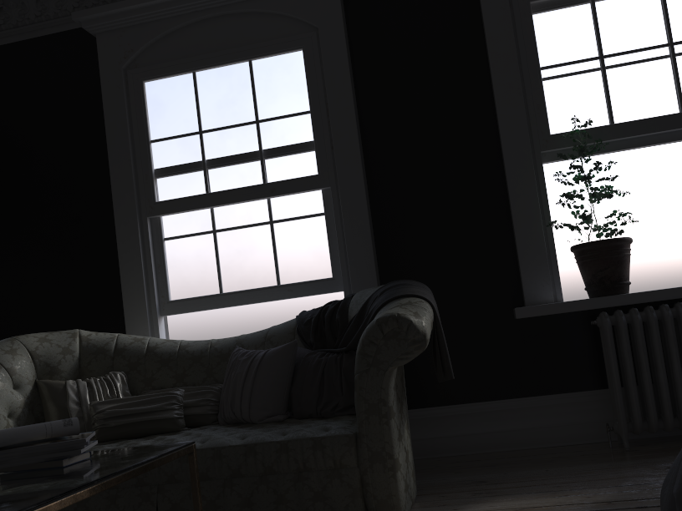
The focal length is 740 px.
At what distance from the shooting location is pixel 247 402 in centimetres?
403

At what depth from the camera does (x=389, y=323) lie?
3.35 metres

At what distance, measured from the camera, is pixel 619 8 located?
4.85 m

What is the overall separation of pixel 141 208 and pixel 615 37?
343 cm

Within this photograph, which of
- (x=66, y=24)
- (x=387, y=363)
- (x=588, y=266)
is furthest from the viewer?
(x=66, y=24)

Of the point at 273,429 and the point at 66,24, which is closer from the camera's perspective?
the point at 273,429

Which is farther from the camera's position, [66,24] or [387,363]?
[66,24]

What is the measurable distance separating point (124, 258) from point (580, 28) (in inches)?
137

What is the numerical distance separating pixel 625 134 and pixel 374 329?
242cm

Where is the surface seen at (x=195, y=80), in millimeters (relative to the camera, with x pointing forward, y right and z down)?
(5389, -1048, -1263)

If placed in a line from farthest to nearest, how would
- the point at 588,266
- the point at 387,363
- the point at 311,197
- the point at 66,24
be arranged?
the point at 66,24
the point at 311,197
the point at 588,266
the point at 387,363

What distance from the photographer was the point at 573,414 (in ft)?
15.6

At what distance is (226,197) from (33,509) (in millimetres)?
3727

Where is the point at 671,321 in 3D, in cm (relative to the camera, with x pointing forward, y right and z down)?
(434, 194, 39)

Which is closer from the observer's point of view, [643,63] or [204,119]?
[643,63]

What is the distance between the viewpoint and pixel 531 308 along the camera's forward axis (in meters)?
4.59

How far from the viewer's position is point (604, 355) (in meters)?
4.58

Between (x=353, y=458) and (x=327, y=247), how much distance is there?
2050mm

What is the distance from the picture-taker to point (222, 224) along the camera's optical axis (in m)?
5.32

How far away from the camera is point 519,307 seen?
4.60 m

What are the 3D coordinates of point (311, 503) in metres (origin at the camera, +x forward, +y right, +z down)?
(3.34, -0.14, 1.13)

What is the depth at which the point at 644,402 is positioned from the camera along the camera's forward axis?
14.5ft

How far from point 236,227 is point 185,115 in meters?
0.90
